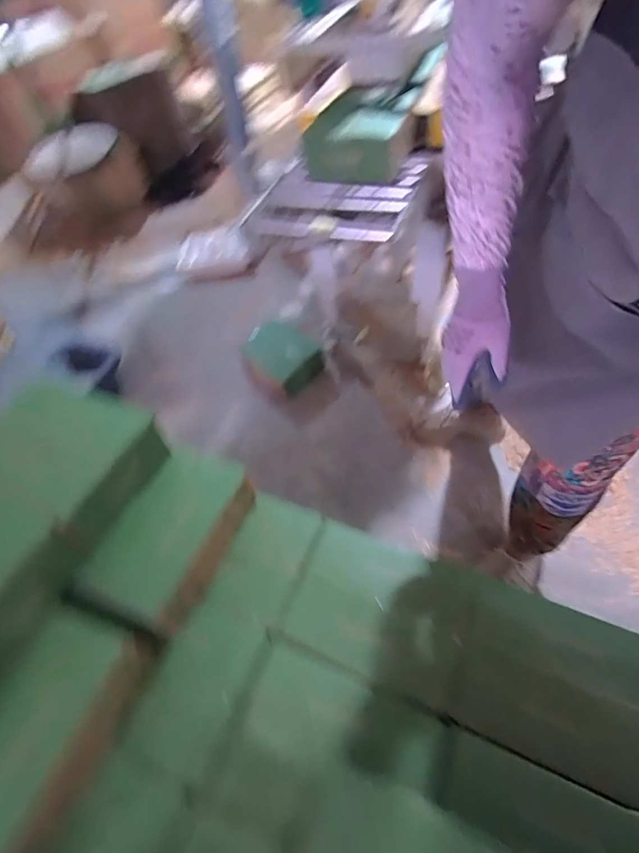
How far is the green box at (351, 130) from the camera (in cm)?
92.8
